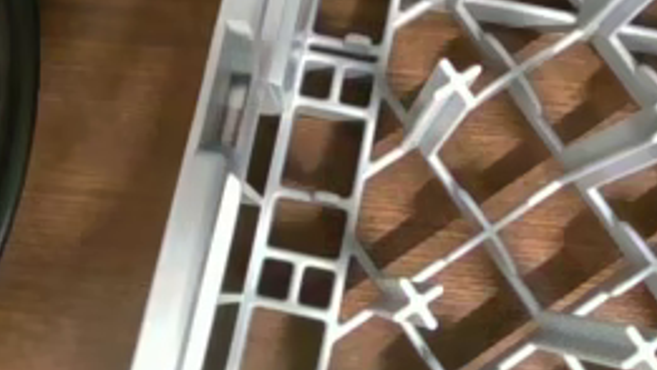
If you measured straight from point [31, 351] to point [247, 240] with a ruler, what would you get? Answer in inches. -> 3.3 inches
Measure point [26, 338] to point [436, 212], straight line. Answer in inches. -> 5.8 inches
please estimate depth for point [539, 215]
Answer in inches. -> 11.3 inches
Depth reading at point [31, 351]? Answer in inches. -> 11.1 inches
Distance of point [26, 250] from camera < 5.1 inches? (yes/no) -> No
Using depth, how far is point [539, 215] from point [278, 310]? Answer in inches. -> 3.8 inches
